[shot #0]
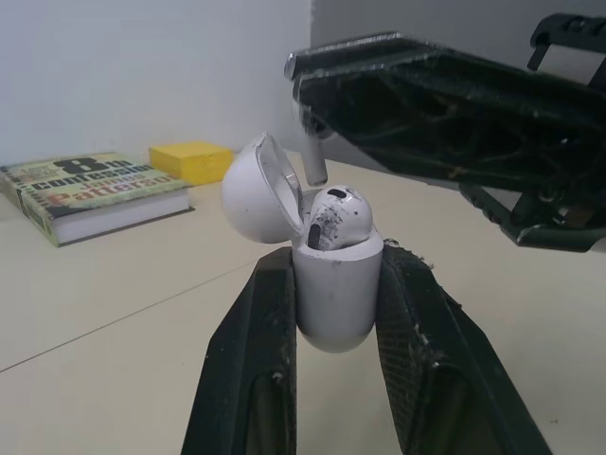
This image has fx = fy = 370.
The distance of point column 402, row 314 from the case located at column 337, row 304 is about 0.015 m.
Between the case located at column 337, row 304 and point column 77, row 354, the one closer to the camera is the case located at column 337, row 304.
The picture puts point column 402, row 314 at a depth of 0.067 m.
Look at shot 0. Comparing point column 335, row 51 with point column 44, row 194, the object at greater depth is point column 44, row 194.
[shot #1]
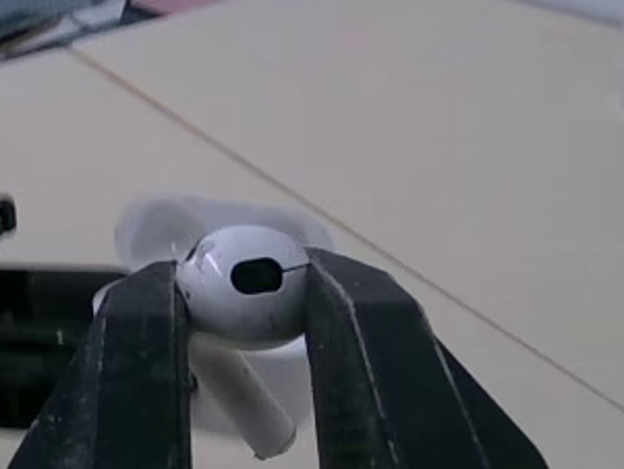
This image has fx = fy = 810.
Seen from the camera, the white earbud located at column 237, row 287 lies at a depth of 0.098 m.
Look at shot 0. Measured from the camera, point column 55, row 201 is 0.401 m away.
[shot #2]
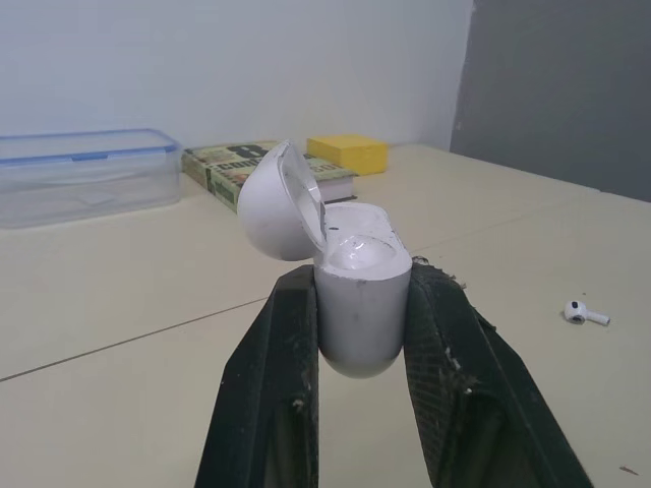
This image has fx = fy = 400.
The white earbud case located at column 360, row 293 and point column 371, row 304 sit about 0.003 m from each other.
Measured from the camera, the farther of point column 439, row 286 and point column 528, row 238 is point column 528, row 238.
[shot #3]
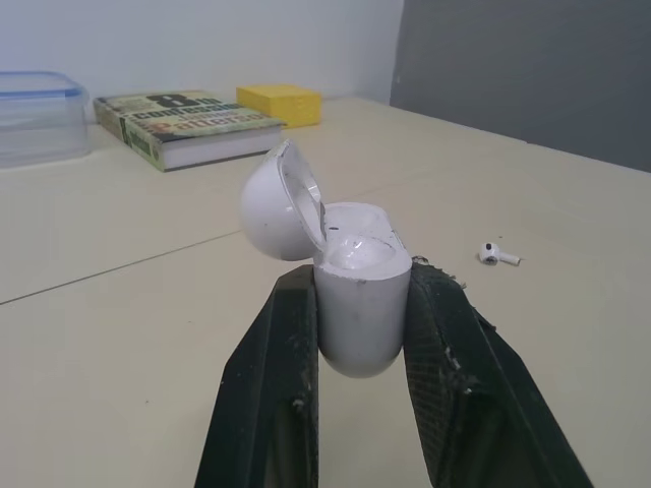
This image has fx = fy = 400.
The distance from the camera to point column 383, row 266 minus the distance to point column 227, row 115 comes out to -0.439 m.
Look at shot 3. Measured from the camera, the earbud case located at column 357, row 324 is 0.079 m away.
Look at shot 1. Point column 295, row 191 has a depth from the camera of 0.510 m.
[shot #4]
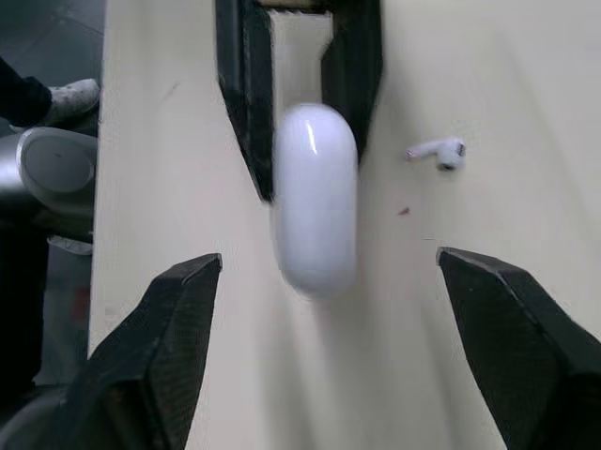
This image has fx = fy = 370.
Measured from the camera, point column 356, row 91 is 0.110 m away.
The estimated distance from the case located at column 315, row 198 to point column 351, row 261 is 0.019 m.
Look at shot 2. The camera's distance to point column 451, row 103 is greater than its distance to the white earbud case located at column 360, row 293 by 0.832 m.
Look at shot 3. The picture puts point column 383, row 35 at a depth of 0.846 m.
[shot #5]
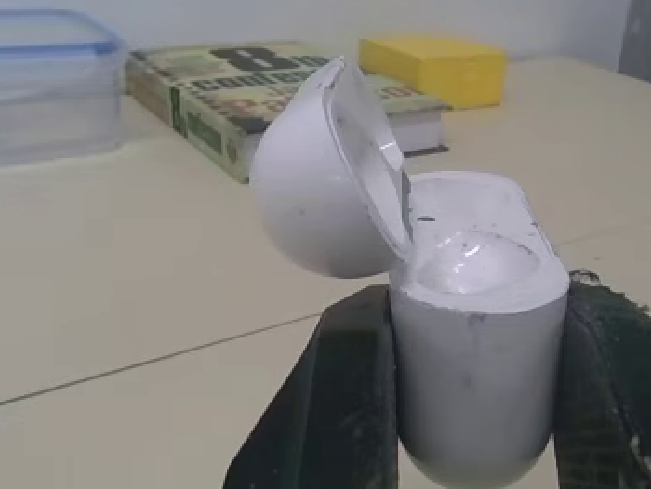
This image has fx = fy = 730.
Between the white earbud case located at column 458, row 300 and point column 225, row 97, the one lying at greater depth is point column 225, row 97.
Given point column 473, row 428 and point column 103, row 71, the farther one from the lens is point column 103, row 71.
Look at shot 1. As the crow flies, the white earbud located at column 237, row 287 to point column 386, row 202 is 0.405 m.
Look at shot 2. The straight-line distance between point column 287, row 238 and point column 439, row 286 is 0.031 m.
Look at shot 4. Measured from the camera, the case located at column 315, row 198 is 0.088 m away.
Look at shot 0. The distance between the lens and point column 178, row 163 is 0.548 m.
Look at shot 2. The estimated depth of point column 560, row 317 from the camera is 0.298 m.
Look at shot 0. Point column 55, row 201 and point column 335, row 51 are 0.427 m apart.
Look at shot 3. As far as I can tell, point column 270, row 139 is 0.494 m from the camera.
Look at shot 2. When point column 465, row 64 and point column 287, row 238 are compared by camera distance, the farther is point column 465, row 64.
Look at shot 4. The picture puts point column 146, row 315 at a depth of 0.067 m.
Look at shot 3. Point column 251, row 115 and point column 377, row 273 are 0.494 m apart.
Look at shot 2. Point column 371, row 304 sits 0.077 m from the camera.
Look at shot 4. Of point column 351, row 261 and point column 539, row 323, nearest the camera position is point column 539, row 323.
